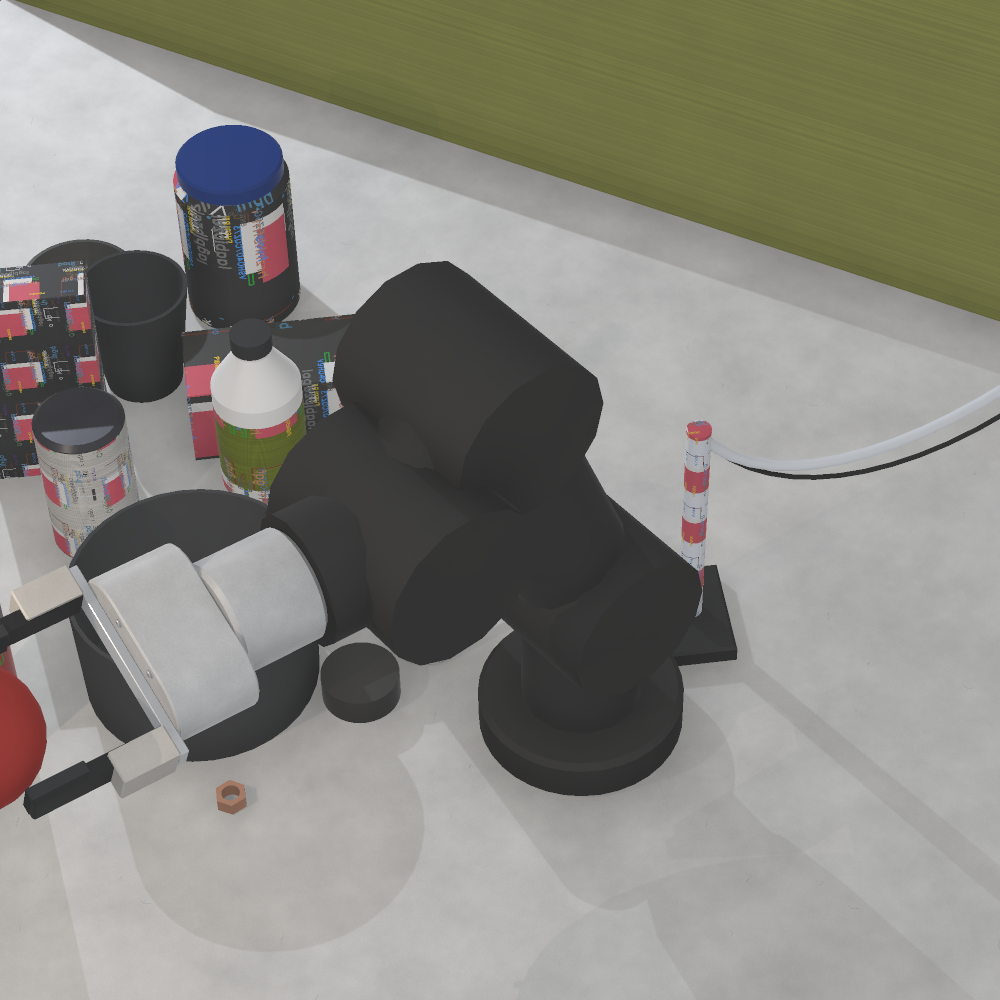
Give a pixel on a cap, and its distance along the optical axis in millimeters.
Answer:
(360, 682), 1889 millimeters

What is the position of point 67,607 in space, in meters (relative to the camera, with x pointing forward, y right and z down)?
(1.504, -0.238, 0.059)

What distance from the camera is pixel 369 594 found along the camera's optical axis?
1.52 metres

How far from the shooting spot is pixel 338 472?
5.059 ft

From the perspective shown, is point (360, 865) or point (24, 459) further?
point (24, 459)

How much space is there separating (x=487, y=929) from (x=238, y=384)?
17.17 inches

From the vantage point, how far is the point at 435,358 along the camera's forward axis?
1.53m

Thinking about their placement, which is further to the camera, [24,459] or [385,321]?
[24,459]

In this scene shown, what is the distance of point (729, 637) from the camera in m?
1.92

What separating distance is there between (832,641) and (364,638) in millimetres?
332

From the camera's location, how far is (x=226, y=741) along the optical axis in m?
1.86

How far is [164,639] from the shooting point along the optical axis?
148.4cm

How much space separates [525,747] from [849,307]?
53.4 centimetres

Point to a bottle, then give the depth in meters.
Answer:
(255, 410), 1.944 meters

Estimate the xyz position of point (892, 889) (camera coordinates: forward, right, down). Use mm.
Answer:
(1790, 257, 255)

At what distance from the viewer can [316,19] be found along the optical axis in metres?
2.30

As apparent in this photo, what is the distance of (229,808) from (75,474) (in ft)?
0.89

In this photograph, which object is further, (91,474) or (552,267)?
(552,267)

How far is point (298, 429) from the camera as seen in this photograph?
6.502ft
